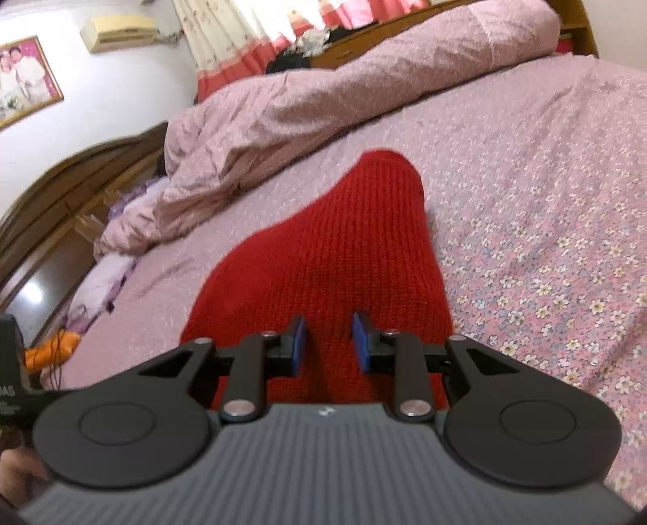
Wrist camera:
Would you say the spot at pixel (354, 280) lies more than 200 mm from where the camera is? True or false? false
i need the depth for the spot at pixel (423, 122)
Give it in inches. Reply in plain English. From where the picture was taken, the spot at pixel (423, 122) is about 20.1 in away.
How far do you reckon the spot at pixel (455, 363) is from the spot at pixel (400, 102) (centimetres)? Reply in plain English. The distance separating the spot at pixel (455, 363) and the spot at pixel (400, 102) is roughly 69.8 cm.
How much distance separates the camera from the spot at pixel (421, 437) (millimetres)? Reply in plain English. The spot at pixel (421, 437) appears at a camera distance of 47 mm.
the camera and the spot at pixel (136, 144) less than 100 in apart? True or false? true
